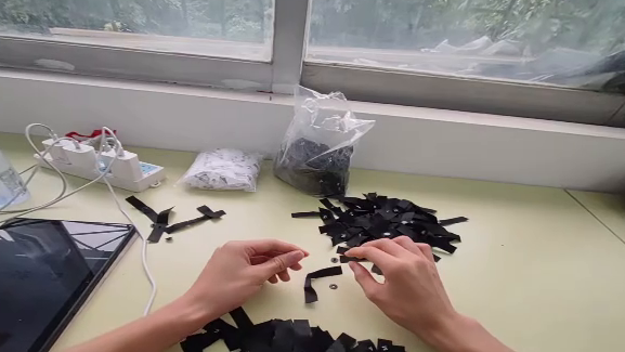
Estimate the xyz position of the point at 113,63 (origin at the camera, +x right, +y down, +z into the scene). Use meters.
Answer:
(-0.366, -0.270, 0.661)

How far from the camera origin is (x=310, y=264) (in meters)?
0.412

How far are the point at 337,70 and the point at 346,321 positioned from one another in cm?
57.3

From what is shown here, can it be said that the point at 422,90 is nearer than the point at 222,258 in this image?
No

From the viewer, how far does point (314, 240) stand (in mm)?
458

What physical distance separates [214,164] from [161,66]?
10.84 inches

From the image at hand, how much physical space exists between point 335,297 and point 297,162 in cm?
25.6

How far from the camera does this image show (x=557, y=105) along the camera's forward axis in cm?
70.2

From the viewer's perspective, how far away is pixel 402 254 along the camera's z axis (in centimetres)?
34.6

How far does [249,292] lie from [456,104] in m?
0.631

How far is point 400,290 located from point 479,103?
0.575 metres

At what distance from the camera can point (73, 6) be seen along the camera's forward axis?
12.712 feet

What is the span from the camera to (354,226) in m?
0.489

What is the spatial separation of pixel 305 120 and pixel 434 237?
28.5cm

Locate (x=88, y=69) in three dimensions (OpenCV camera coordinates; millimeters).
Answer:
(-415, -257, 662)

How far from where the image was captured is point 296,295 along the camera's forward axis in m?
0.368

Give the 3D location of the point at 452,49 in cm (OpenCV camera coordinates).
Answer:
(34.7, -40.8, 91.2)

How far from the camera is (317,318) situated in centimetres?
34.6

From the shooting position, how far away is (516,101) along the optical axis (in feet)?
2.312
